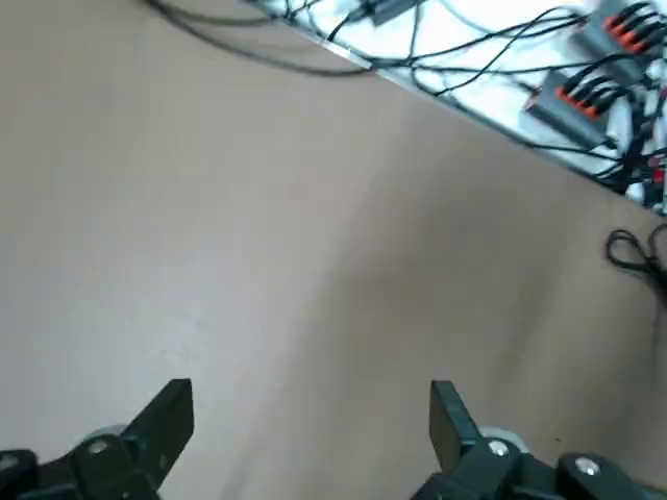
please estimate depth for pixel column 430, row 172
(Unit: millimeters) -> 488
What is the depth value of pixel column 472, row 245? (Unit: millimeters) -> 488
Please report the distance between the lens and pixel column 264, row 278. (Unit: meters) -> 0.467
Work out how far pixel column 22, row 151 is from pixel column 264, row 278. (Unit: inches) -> 12.1
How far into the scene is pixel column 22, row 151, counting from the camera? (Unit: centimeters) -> 45.4
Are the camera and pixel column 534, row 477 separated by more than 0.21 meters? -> no
